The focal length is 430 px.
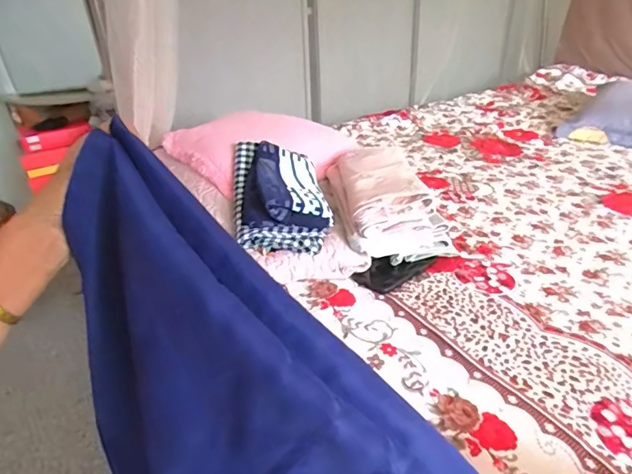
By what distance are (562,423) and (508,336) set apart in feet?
0.48

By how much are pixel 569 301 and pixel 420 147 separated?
28.39 inches

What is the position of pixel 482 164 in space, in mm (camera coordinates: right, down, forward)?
(454, -197, 1169)

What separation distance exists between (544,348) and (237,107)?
40.58 inches

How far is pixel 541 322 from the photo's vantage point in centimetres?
64.5

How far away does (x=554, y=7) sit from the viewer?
183.6 centimetres

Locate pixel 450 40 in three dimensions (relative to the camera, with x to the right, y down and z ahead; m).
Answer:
(0.543, -0.789, 1.724)

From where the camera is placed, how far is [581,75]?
5.853 feet

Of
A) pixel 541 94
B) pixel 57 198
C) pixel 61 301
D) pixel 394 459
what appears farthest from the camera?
pixel 541 94

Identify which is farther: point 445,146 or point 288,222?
point 445,146

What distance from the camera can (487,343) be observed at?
608mm

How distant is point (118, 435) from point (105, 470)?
2.273 feet

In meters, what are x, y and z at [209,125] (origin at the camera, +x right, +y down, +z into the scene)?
(-0.239, -0.250, 0.963)

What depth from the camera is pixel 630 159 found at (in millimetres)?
1172

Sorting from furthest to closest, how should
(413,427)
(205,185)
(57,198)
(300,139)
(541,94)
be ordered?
(541,94) > (300,139) > (205,185) > (57,198) > (413,427)

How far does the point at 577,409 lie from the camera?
513mm

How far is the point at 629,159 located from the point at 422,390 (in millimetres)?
1042

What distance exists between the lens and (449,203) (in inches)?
38.22

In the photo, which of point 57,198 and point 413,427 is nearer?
point 413,427

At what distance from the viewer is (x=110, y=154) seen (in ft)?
1.06

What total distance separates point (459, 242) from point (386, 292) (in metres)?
0.23

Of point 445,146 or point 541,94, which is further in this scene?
point 541,94

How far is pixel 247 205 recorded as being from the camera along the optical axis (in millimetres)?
754
